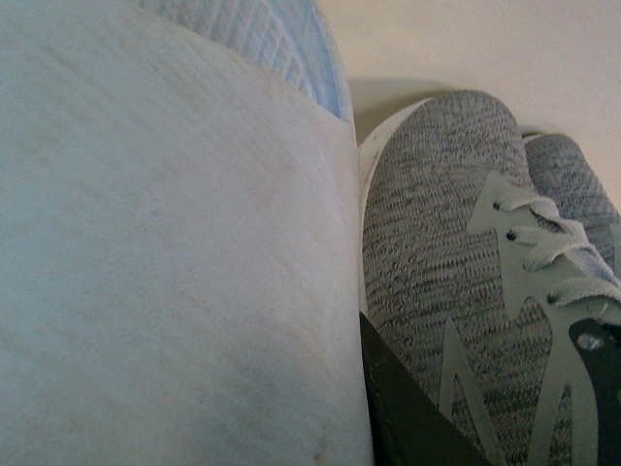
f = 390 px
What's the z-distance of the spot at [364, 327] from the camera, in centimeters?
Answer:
about 8.2 centimetres
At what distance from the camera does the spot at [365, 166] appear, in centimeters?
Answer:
about 16.5 centimetres
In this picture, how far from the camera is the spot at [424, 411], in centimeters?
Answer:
about 6.4 centimetres
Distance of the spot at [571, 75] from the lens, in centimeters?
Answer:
about 18.3 centimetres
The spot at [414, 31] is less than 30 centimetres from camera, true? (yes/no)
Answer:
yes
